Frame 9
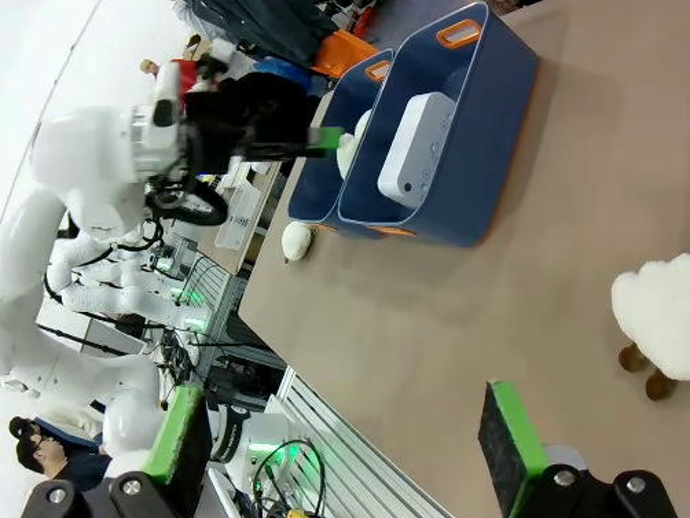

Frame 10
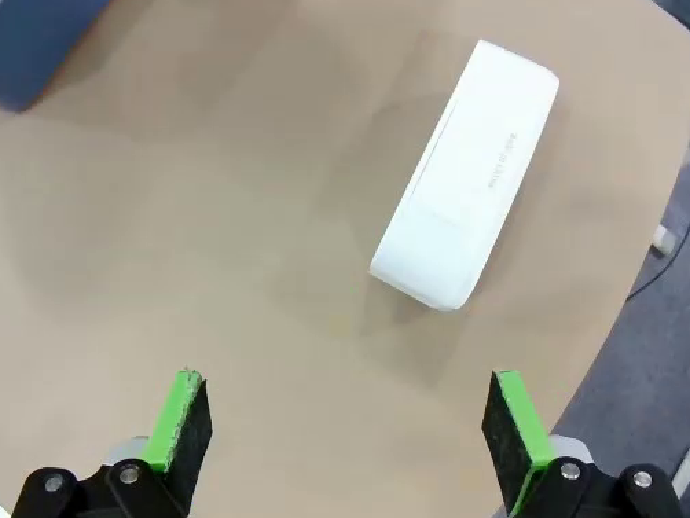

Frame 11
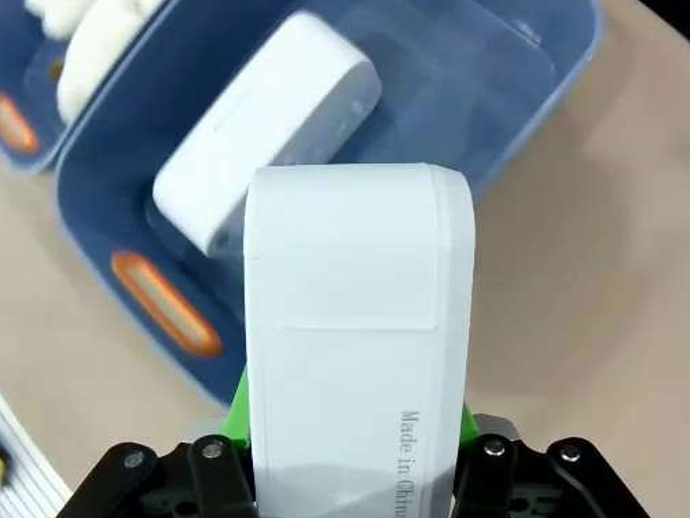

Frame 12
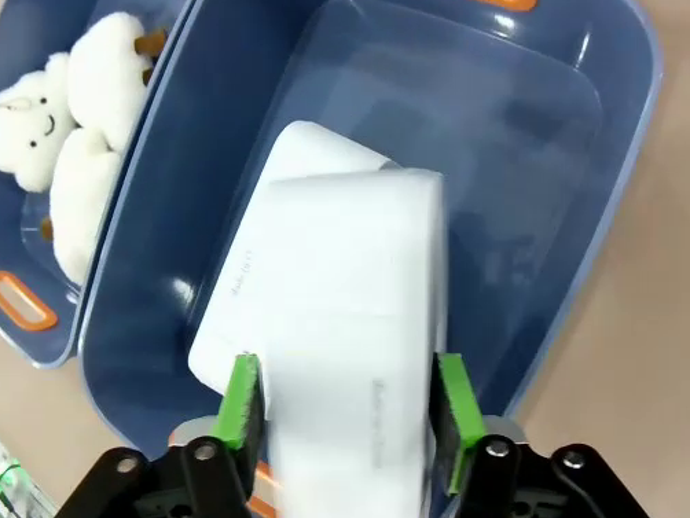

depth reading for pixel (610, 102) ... 22 cm.
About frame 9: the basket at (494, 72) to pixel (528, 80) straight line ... 6 cm.
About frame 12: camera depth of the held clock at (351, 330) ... 13 cm.
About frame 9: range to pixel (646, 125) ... 37 cm.
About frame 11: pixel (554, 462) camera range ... 10 cm.
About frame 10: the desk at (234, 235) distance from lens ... 30 cm.
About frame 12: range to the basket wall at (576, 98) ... 24 cm.
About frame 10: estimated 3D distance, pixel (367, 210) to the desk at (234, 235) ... 8 cm.
